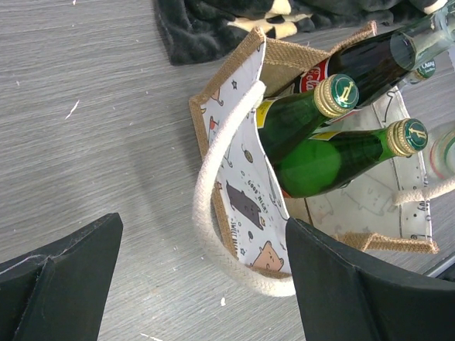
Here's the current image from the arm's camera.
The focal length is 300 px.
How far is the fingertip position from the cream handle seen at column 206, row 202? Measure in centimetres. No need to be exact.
Around 1 cm, I'd say.

